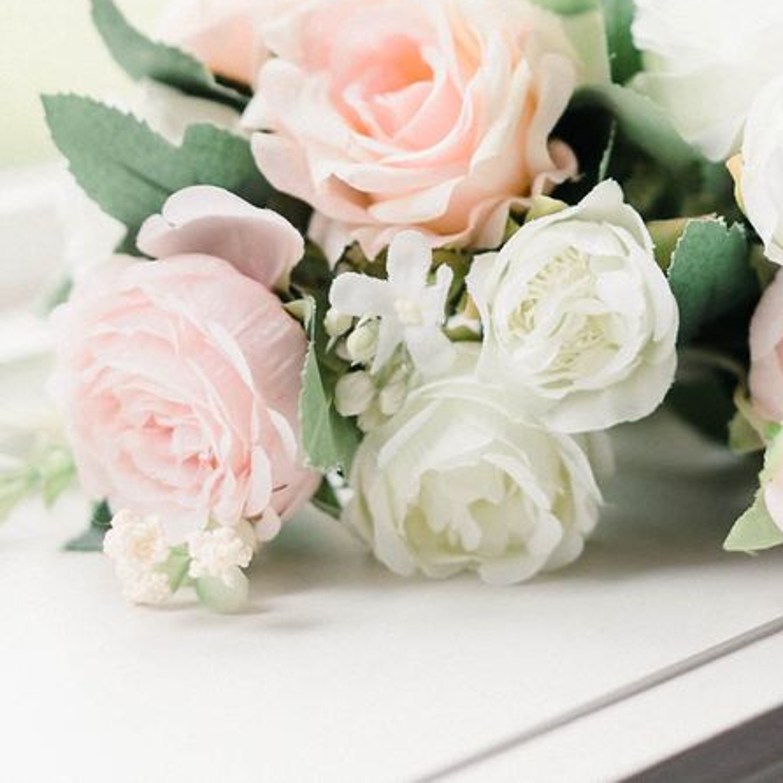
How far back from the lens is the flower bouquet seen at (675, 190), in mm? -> Approximately 841 millimetres.
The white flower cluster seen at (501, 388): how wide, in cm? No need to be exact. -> Approximately 9 centimetres.
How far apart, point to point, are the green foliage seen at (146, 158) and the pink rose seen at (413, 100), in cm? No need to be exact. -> Approximately 8 centimetres.
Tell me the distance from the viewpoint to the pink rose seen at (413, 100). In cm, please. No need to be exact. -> Approximately 80 centimetres.
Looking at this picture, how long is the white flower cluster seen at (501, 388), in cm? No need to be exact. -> Approximately 12 centimetres.
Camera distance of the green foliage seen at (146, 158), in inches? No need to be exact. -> Approximately 32 inches.
